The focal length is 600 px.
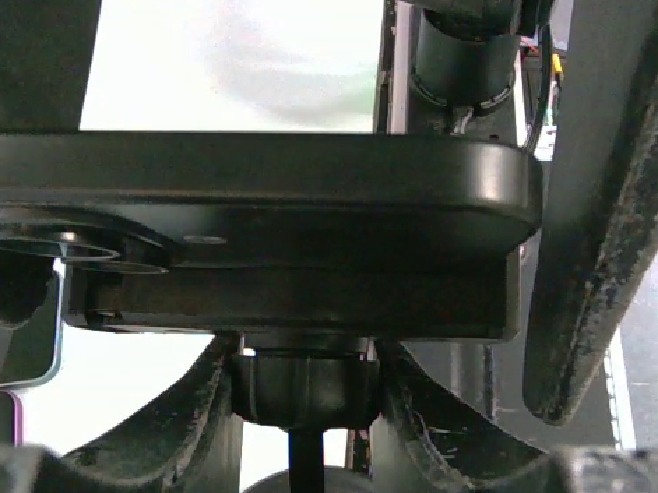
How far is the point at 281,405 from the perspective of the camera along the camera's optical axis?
93 mm

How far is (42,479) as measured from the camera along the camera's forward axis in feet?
0.106

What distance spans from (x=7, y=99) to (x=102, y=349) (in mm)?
261

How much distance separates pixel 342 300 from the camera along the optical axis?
0.091m

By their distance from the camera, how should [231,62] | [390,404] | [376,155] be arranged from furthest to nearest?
[231,62]
[390,404]
[376,155]

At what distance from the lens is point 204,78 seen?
440mm

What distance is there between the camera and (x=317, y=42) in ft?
1.492

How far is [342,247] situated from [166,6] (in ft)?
1.544

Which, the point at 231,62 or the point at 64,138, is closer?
the point at 64,138

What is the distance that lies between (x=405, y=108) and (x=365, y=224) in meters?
0.362

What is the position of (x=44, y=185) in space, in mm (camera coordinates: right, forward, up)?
(-29, 62, 6)

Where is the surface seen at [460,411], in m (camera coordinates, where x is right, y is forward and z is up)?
(0.019, 0.086, -0.024)

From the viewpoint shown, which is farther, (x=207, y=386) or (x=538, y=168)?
(x=207, y=386)

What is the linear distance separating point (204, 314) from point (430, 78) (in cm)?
32.4

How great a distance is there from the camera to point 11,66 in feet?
0.312

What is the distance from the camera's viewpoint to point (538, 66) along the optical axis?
0.403 m

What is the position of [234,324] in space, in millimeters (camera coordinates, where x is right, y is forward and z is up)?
(-15, 95, -12)

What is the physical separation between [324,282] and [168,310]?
0.026 meters

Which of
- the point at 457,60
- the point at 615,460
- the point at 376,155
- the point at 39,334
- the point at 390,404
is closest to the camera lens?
the point at 615,460

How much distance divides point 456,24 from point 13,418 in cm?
32.1

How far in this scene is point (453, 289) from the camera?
0.090 meters

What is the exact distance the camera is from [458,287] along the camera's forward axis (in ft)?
0.297
